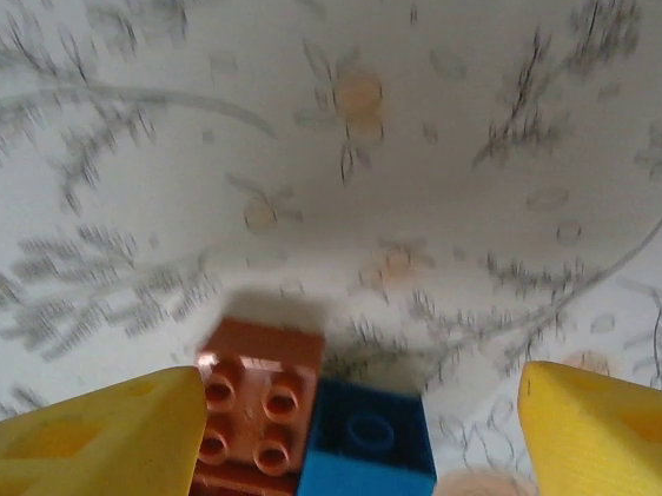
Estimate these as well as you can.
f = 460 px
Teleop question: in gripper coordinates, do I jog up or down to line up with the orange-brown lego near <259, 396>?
Shift down.

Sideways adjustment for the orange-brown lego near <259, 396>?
2.6 cm left.

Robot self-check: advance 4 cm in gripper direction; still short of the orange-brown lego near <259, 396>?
No.

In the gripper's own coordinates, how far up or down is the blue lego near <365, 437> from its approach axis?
Shift 3.1 cm down.

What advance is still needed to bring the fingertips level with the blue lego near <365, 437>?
Around 1.4 cm to go.

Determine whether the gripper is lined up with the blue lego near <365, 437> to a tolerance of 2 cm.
No.

